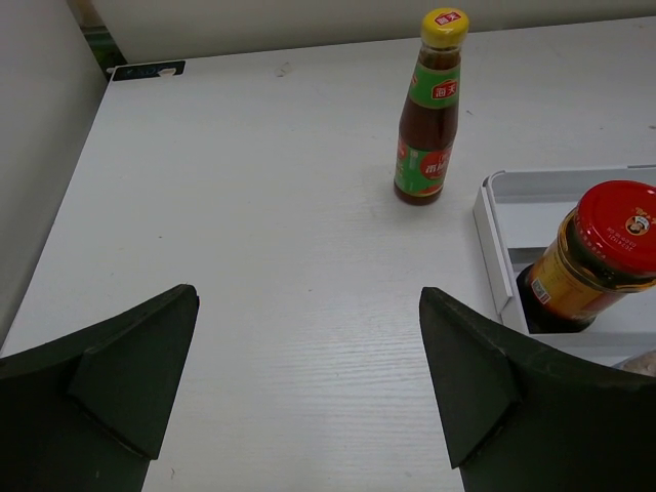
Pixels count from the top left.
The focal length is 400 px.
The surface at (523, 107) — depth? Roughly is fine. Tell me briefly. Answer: Estimated at 50 cm.
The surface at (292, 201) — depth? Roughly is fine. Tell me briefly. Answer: Estimated at 45 cm.
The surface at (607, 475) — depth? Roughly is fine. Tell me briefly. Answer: Estimated at 6 cm.
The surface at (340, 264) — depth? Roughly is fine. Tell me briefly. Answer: Estimated at 41 cm.
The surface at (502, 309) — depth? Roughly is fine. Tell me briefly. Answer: Estimated at 35 cm.
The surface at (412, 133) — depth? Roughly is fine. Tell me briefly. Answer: Estimated at 36 cm.
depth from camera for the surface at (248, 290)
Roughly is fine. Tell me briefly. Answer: It's 40 cm away.
